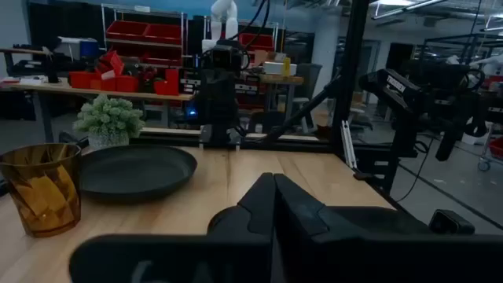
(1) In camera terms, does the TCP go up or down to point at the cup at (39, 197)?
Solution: down
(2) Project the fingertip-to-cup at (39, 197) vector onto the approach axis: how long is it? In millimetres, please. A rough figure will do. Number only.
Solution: 189
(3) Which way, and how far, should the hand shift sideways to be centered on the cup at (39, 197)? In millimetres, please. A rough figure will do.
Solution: left: 292
